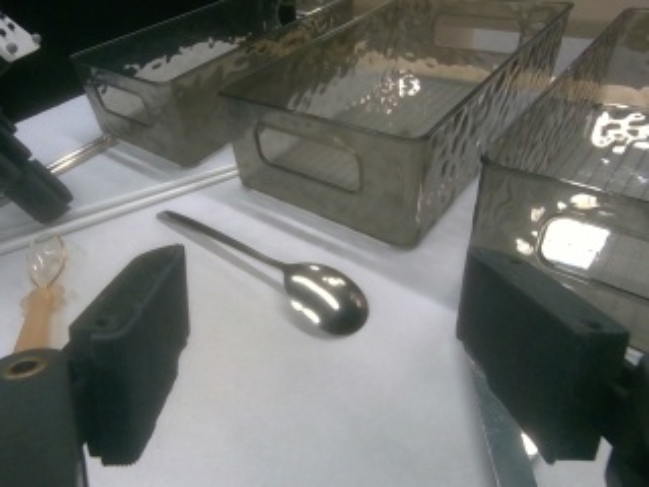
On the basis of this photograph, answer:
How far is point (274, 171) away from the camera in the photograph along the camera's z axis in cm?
30.7

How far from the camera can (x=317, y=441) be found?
7.48 inches

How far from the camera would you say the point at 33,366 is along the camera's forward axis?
59 millimetres

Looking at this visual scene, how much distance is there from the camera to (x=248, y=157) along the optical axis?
1.040 feet

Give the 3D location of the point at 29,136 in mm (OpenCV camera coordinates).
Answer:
(-318, -115, 445)

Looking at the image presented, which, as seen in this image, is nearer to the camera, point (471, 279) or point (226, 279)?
point (471, 279)

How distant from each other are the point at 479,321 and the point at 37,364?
84 millimetres

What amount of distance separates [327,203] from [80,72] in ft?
0.94

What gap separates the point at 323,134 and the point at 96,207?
7.92 inches

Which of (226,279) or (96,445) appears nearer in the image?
(96,445)

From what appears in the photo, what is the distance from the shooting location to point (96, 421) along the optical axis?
0.06 metres

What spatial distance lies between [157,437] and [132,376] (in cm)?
15.4

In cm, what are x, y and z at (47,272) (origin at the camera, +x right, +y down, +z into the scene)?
(-18.8, 2.0, 28.2)

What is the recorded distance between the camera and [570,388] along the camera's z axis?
7.4 centimetres

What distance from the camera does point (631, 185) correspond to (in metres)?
0.32

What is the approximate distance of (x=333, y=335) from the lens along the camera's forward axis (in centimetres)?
23.2

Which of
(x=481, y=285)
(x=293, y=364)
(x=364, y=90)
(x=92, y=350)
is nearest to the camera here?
(x=92, y=350)
